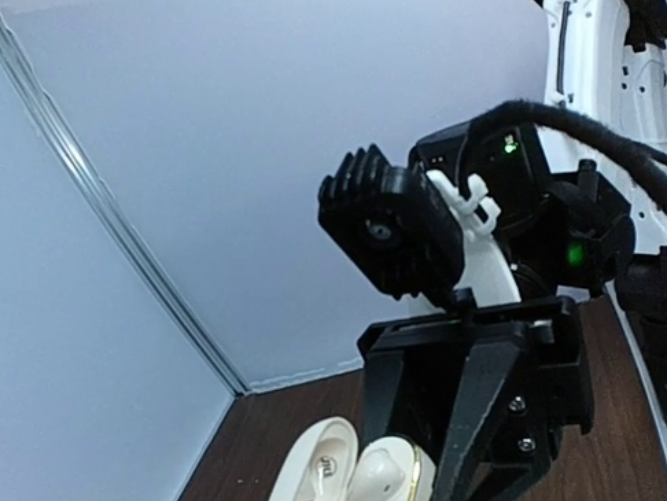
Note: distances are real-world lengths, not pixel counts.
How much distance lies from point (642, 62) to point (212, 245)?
698 mm

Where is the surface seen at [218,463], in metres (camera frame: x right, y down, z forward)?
(-0.192, 0.357, 0.704)

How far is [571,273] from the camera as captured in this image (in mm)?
257

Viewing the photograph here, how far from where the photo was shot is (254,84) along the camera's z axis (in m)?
0.65

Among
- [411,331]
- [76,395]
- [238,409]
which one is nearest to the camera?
[411,331]

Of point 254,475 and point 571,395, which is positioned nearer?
point 571,395

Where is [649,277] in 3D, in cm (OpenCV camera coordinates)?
(29.9, 1.9, 36.7)

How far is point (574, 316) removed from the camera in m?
0.16

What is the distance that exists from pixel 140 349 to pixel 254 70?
0.52 metres

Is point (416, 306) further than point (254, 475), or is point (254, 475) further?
point (254, 475)

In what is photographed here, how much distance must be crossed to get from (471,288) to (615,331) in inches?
17.82

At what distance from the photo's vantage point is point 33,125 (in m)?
0.72

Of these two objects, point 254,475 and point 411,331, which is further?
point 254,475

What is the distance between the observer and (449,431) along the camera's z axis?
0.14 metres

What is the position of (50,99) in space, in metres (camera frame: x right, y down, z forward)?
(-0.537, -0.304, 0.744)

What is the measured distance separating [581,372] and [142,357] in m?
0.77

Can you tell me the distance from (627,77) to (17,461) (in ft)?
2.80

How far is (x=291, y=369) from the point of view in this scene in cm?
88.5

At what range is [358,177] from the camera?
0.14 metres

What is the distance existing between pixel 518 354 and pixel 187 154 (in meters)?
0.68

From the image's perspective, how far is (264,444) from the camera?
69.6cm

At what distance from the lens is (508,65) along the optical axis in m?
0.54

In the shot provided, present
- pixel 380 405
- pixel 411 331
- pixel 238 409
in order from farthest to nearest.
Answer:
1. pixel 238 409
2. pixel 411 331
3. pixel 380 405
